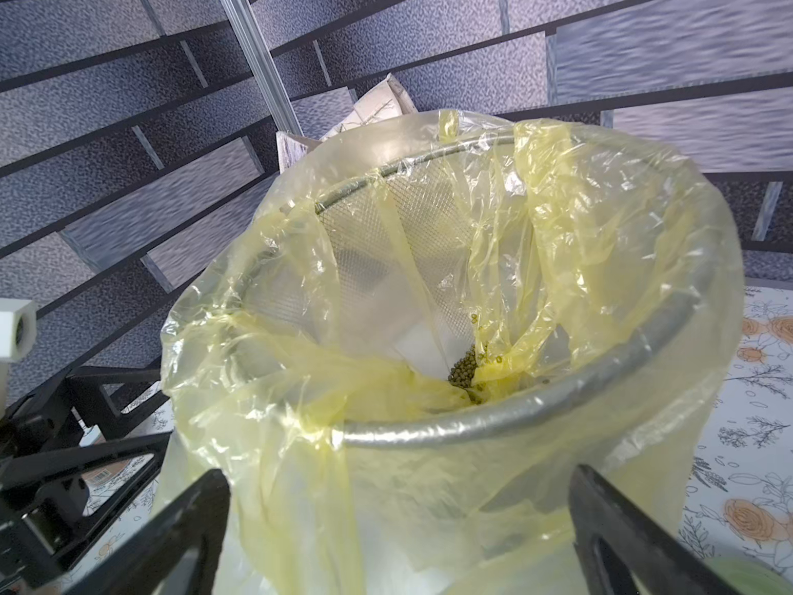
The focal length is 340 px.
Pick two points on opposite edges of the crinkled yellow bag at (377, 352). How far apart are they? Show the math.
Physical size ≈ 20.9 cm
Endpoints: (163, 352), (732, 352)
Apparent size = 732 - 163 = 569 px
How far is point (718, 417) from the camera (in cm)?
32.4
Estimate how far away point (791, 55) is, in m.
0.334
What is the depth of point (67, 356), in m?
0.578
